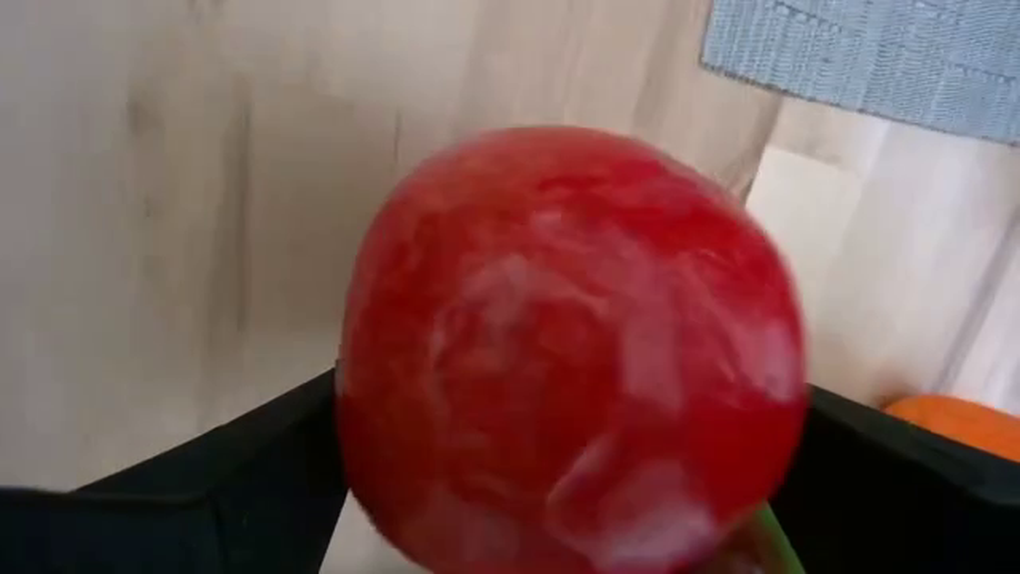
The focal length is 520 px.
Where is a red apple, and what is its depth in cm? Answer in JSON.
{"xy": [571, 389], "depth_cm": 6.2}
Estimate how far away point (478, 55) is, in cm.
11.6
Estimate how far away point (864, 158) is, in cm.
16.4
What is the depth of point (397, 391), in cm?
6.6
